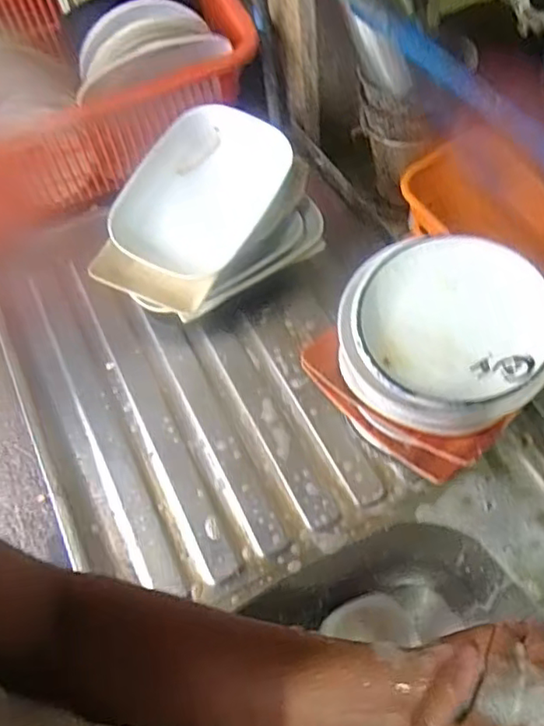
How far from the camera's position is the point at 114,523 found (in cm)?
65.5

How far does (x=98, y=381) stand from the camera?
2.451 ft

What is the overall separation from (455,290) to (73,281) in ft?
1.666

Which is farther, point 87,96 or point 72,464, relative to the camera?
point 87,96

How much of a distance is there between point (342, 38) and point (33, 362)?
0.529 m

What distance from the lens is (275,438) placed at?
679mm

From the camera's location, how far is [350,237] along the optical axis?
0.843 metres

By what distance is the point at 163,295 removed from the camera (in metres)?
0.662

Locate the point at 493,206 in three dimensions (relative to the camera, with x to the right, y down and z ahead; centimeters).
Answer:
(25.4, -17.6, 69.8)

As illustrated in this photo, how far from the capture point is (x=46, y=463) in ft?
2.280

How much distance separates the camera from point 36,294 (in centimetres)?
79.5

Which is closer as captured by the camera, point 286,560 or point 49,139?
point 286,560

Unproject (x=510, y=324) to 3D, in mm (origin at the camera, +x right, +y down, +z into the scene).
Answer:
(207, -32, 519)

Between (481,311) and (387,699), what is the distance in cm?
32.3

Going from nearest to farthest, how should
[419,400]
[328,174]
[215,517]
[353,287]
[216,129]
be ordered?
[419,400] → [353,287] → [215,517] → [216,129] → [328,174]

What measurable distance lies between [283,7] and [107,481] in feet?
2.171

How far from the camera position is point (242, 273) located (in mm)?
714

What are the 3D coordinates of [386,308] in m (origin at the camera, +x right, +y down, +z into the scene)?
(0.106, -0.048, 0.559)

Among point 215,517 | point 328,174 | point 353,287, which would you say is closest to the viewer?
point 353,287

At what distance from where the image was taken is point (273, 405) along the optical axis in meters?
0.705

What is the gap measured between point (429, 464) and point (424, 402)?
107mm

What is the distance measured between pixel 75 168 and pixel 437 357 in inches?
23.08

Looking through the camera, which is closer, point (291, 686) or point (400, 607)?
point (291, 686)
